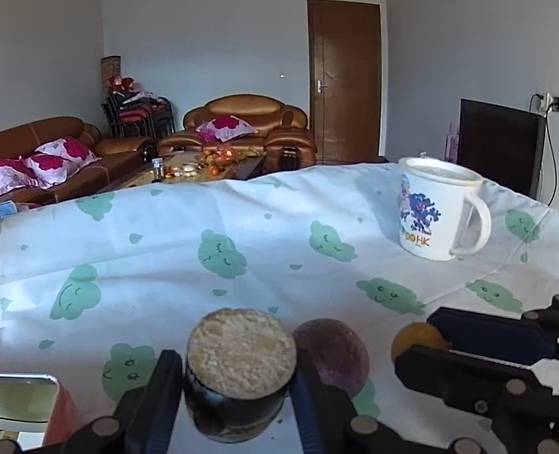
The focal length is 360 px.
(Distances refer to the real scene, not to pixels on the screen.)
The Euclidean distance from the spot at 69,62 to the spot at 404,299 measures 422.6 cm.
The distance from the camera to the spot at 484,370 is 9.5 cm.
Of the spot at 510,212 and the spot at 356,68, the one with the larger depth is the spot at 356,68.
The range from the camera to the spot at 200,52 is 386.8 cm.
